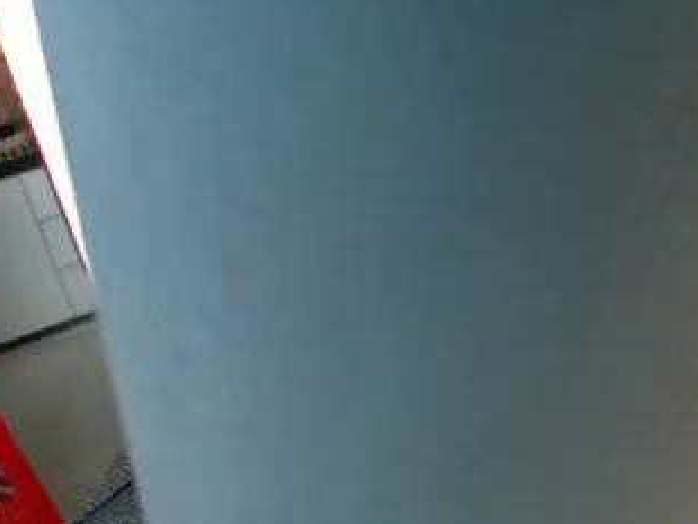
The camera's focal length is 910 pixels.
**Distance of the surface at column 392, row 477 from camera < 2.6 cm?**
no

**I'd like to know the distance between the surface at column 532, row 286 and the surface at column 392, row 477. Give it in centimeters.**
1.4 cm

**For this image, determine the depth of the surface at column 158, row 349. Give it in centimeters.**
5.5 cm

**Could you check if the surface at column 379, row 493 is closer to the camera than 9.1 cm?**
yes

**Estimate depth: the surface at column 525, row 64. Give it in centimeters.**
3.9 cm

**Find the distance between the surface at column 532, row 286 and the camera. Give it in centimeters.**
4.4 cm

